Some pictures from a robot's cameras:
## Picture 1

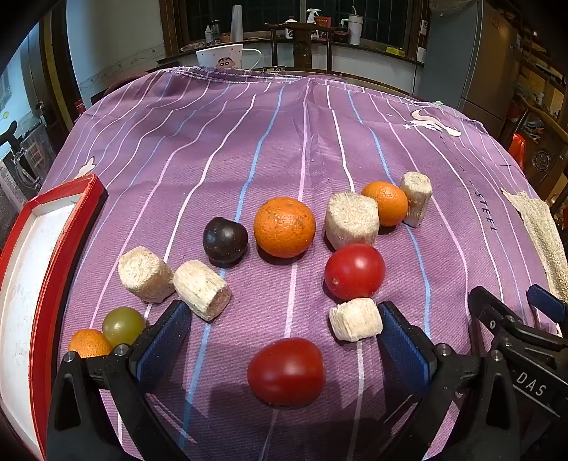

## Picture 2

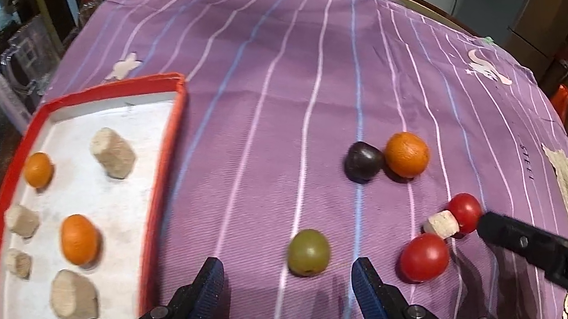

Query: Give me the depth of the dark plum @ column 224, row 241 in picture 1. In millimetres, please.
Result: 119 millimeters
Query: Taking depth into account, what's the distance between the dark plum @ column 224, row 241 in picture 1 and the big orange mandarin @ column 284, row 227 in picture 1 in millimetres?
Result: 34 millimeters
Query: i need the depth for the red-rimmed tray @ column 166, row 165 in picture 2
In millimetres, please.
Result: 152 millimeters
